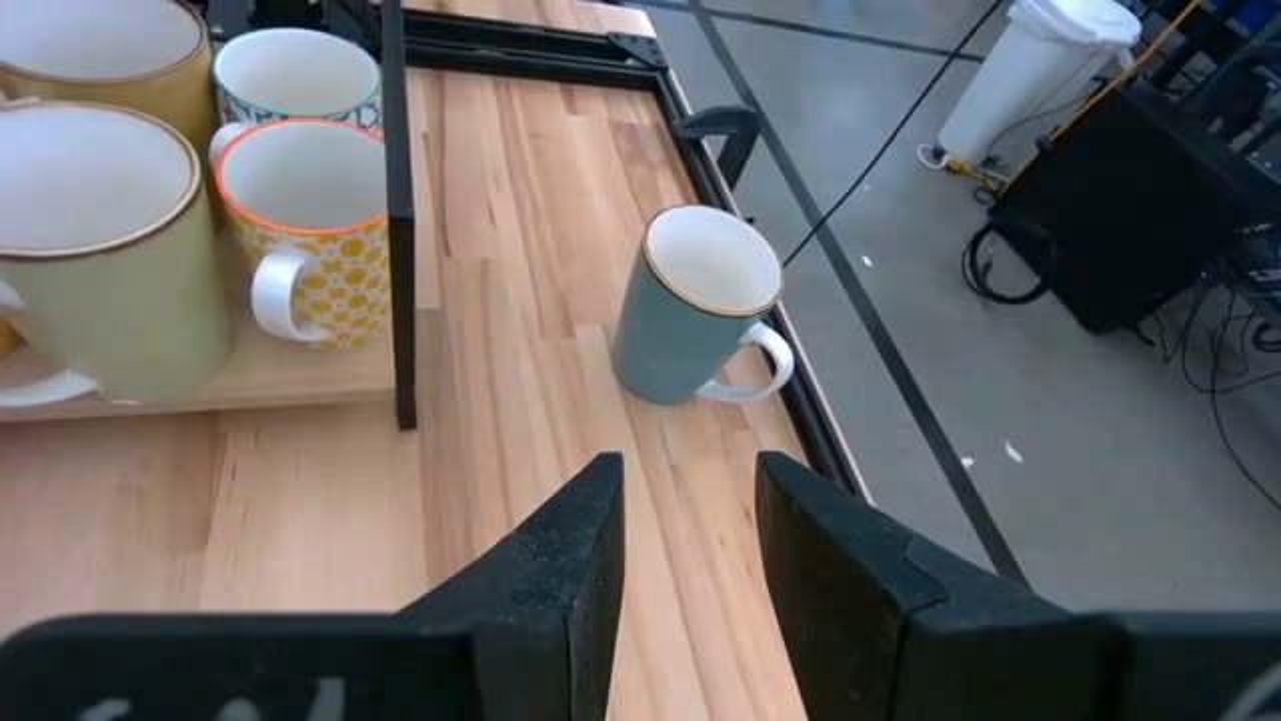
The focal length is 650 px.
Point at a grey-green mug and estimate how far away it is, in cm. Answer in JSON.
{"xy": [695, 307], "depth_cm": 38.5}
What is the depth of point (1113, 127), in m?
1.964
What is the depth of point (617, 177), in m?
0.624
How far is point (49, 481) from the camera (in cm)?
34.1
